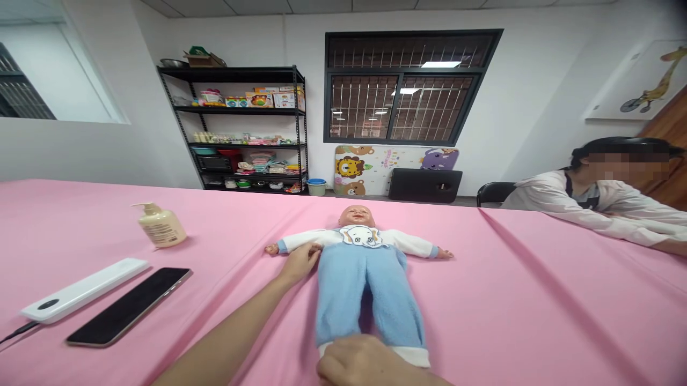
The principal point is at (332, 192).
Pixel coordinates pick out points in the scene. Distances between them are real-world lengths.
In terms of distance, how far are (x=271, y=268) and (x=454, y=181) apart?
284.5 centimetres

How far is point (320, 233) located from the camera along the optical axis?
1.584ft

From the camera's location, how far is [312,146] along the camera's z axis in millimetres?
2242

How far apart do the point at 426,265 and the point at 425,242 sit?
0.247 feet

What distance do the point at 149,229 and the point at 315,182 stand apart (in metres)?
1.898

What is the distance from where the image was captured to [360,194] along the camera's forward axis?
8.176 feet

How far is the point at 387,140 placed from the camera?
224.3cm

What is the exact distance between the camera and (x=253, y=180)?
2.489 m

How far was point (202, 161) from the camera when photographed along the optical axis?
242.2 cm

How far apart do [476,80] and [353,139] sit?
1412 mm

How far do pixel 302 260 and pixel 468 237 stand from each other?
1.818 feet

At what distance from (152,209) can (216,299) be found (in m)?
0.368

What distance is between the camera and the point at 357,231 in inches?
18.20

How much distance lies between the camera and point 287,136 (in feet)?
7.053

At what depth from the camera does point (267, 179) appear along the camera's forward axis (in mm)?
2408

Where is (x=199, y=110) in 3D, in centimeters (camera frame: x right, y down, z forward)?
(-164.0, -134.4, 211.3)

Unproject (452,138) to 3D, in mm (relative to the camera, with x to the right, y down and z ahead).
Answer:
(1601, -961, 2279)

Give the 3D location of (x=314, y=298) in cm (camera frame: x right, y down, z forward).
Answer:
(-3.4, 27.3, 33.2)
